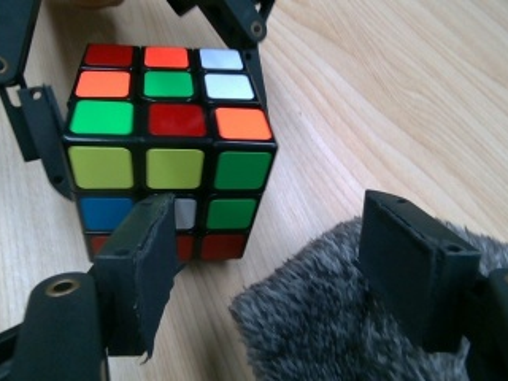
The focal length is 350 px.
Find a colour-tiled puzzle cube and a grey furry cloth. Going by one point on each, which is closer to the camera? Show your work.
Colour-tiled puzzle cube: pixel (169, 132), depth ≈ 8.3 cm
Grey furry cloth: pixel (319, 330), depth ≈ 12.0 cm
Compare the depths: 8.3 < 12.0
Closer: colour-tiled puzzle cube
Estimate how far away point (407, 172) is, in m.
0.18
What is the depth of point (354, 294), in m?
0.12
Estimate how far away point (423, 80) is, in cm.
22.7
